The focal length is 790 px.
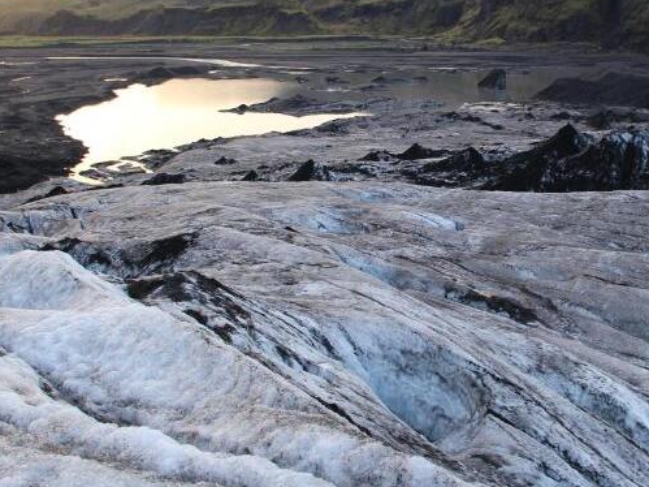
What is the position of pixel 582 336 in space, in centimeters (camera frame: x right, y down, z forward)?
(723, 261, 2166)

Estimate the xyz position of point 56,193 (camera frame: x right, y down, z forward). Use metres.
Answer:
(-15.87, -2.96, 48.67)

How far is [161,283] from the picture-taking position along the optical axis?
15.7 metres

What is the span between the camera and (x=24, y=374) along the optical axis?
12533mm

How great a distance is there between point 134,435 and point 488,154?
39033 mm

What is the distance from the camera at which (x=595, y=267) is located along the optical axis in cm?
2534

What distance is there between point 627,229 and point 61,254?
21.2 meters

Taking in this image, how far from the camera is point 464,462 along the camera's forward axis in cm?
1232

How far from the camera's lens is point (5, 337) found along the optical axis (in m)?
13.6

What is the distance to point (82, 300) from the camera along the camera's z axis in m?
15.1

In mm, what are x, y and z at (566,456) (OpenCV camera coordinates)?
(4229, 3724, 13467)

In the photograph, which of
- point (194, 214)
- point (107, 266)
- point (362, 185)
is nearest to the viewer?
point (107, 266)

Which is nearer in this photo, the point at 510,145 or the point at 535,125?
the point at 510,145

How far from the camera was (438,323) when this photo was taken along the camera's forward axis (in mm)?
18115

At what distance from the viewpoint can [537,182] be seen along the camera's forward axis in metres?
38.6

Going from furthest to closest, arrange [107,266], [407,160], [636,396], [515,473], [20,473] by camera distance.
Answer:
[407,160] > [107,266] > [636,396] > [515,473] > [20,473]

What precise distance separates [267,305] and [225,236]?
8402 mm

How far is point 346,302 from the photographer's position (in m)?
17.9

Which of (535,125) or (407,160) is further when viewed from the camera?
(535,125)

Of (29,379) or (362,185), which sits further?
(362,185)

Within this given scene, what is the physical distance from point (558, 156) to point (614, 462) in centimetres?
2767

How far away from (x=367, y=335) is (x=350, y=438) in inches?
215

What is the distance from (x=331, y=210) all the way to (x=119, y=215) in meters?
8.38
